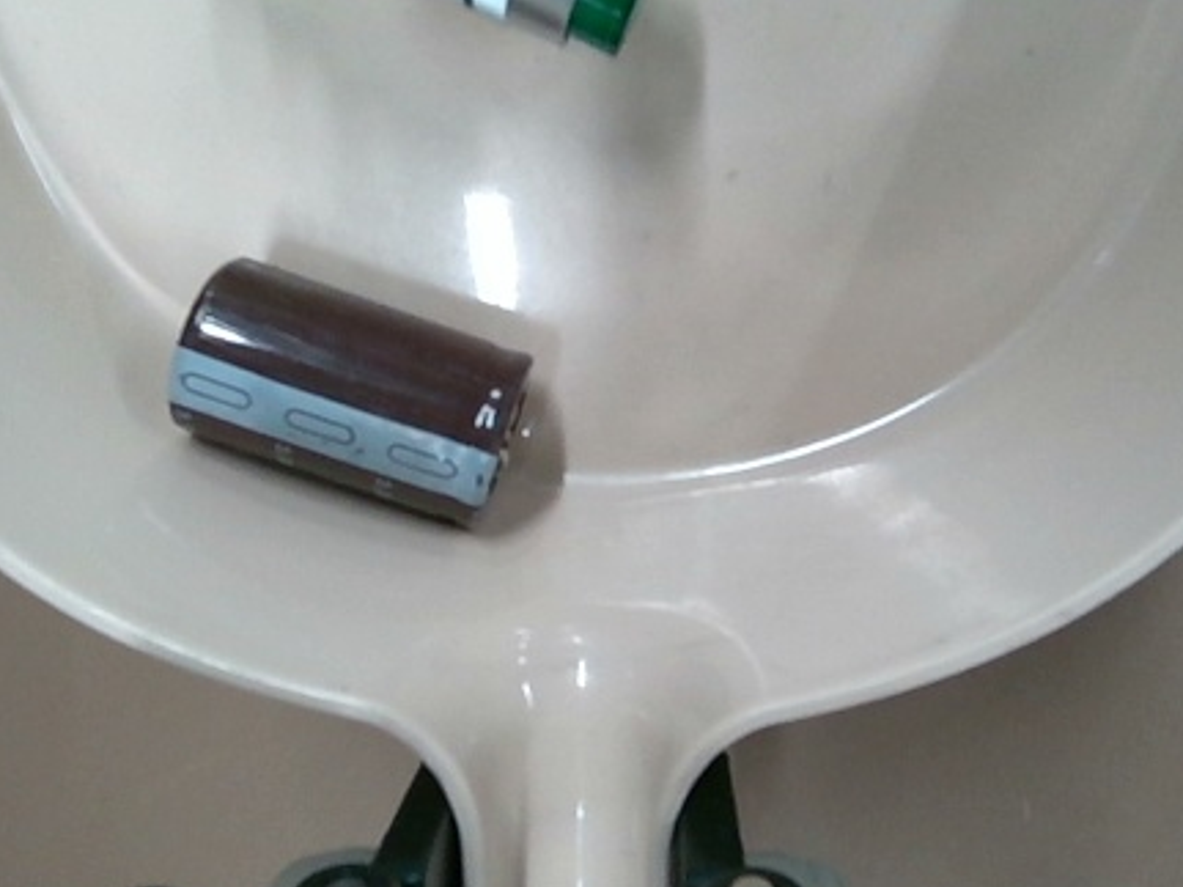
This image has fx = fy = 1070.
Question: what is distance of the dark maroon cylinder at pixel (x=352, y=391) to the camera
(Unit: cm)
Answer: 24 centimetres

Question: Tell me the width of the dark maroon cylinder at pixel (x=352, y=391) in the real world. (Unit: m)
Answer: 0.04 metres

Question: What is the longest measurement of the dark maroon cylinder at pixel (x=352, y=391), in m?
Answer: 0.08 metres

